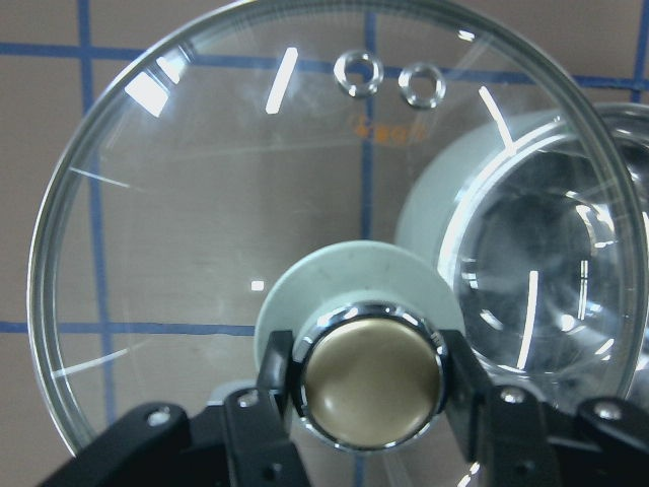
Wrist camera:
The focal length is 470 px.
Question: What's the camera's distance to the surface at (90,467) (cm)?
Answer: About 8.7 cm.

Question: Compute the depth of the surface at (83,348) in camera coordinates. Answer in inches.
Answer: About 17.2 in.

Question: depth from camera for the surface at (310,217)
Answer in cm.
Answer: Somewhere near 42.5 cm.

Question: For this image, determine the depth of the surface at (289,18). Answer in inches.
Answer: Estimated at 7.1 in.

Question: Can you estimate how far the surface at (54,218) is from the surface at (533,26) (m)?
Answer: Best guess: 0.394 m.

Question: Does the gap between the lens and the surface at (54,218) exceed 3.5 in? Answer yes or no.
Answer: yes

